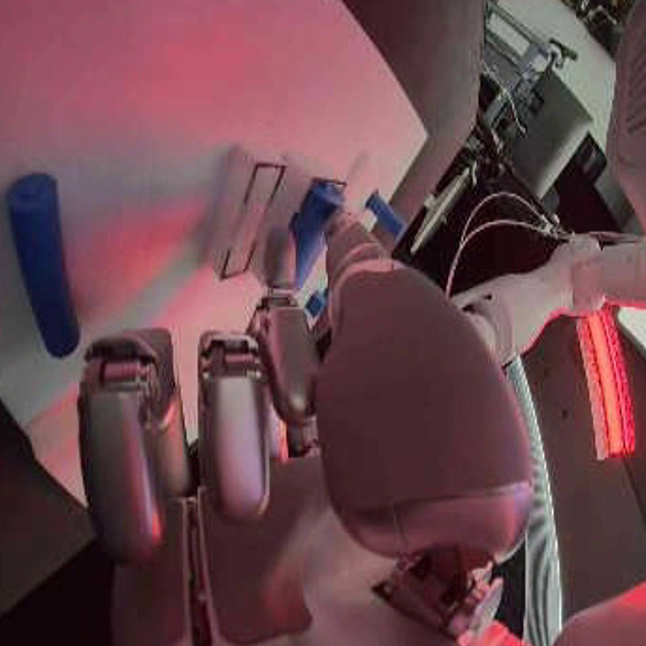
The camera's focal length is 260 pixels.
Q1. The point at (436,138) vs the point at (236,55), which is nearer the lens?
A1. point at (236,55)

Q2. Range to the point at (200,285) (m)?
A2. 0.132

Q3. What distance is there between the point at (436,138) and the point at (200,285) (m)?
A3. 0.364

